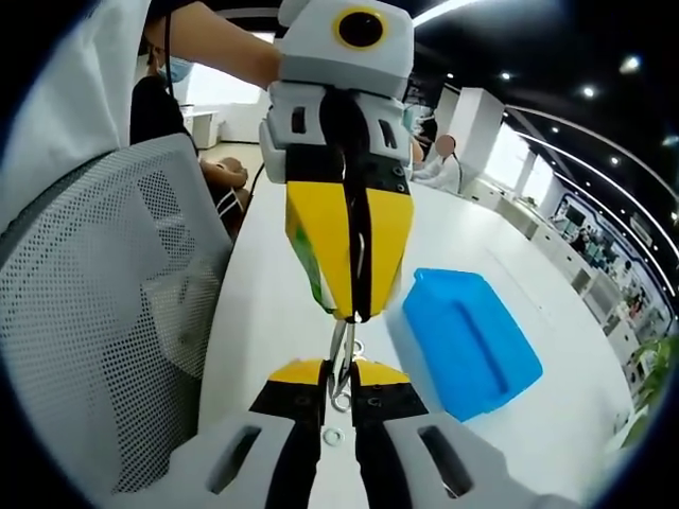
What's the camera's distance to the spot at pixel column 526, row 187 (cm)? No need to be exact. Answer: That's 407 cm.
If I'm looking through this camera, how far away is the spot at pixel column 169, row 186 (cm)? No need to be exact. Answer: Depth: 18 cm.
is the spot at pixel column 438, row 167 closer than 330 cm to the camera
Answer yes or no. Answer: Yes.
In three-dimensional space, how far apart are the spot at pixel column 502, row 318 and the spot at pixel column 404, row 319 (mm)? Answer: Roughly 128 mm.
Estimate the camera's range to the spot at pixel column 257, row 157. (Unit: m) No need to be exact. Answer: Maybe 3.19 m.
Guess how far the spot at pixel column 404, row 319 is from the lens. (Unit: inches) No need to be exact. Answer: Maybe 10 in.
